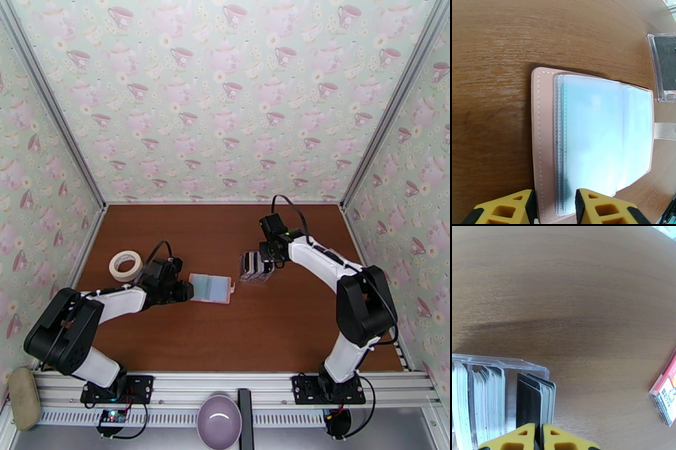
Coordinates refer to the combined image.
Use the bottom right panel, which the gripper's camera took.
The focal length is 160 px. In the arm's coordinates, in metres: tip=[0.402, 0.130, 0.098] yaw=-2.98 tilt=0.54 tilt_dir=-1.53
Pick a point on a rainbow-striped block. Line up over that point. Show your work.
Rainbow-striped block: at (674, 382)
Where the gripper would land: (541, 392)
Offset right in the image ≈ 0.204 m
Offset up in the image ≈ -0.004 m
Image right, in the arm's axes = (cos(yaw), sin(yaw)) = (cos(-2.98), sin(-2.98)) = (-0.987, -0.161)
Image up, in the arm's axes = (-sin(yaw), cos(yaw)) = (0.161, -0.987)
Move = offset right × image right + offset up × image up = 0.204 × (-0.987, -0.161) + (-0.004) × (0.161, -0.987) = (-0.202, -0.029) m
Target = tip + move = (0.402, 0.130) + (-0.202, -0.029) = (0.200, 0.101) m
Length of the move = √((-0.202)² + (-0.029)²) = 0.204 m
Lined up already (within 0.02 m)? 0.204 ≥ 0.02, so no
